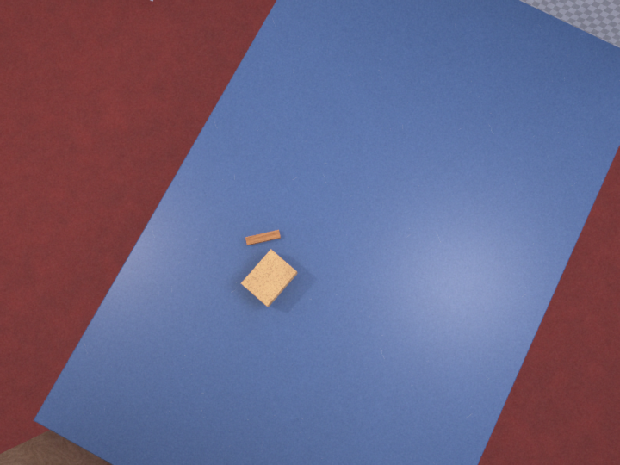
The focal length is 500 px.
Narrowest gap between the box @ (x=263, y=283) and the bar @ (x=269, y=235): 21 millimetres
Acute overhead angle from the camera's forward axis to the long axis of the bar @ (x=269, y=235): 72°
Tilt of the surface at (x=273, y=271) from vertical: 90°
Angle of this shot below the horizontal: 82°
